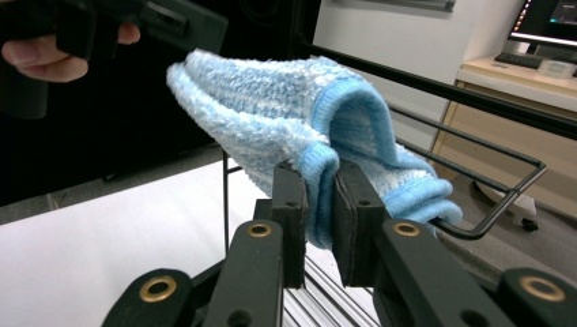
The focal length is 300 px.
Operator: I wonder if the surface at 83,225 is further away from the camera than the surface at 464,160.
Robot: No
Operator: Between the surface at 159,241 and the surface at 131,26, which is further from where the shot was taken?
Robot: The surface at 159,241
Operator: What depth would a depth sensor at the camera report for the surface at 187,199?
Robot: Roughly 20.5 inches
